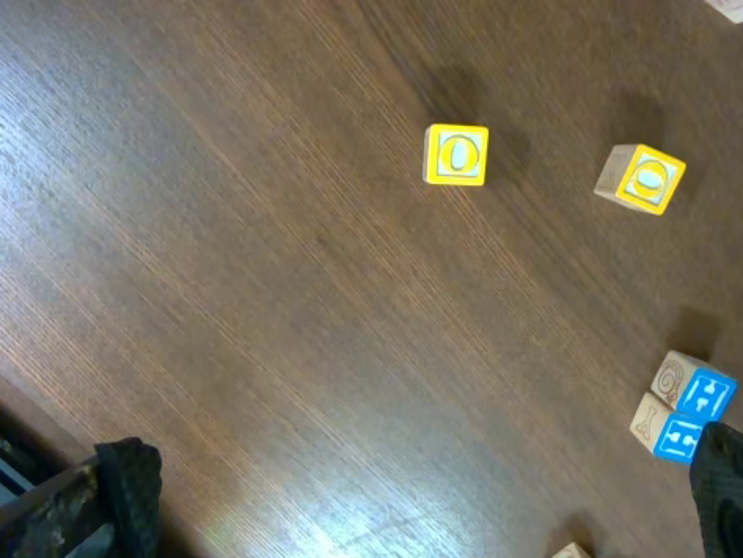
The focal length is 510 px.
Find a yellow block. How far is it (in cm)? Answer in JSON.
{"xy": [457, 143], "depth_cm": 26.6}
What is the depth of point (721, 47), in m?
0.293
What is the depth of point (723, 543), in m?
0.081
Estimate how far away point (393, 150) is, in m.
0.294
